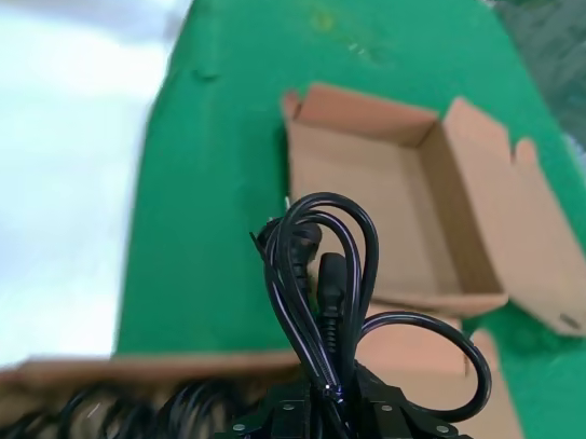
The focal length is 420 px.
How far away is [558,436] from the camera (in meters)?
0.400

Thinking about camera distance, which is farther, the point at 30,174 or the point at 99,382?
the point at 30,174

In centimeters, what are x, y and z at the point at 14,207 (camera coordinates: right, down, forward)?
(-22.8, -1.0, 34.8)

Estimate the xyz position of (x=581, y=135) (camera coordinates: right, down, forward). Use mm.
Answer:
(1730, -506, 2482)

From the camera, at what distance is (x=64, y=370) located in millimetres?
255

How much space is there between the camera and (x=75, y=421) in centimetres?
27.7

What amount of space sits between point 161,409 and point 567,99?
3.183 m

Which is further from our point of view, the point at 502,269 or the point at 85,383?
the point at 502,269

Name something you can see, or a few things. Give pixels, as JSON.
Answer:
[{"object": "cord", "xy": [323, 278]}]

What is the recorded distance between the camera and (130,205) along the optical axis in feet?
1.257

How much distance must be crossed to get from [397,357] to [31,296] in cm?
29.1

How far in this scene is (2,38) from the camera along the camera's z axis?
43.8cm

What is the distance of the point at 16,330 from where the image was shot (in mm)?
302

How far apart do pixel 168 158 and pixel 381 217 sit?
23.6 cm

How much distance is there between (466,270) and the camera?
0.455 metres

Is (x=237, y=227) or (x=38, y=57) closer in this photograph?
(x=237, y=227)

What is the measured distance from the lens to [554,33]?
10.591 feet

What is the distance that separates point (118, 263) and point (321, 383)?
0.267 m
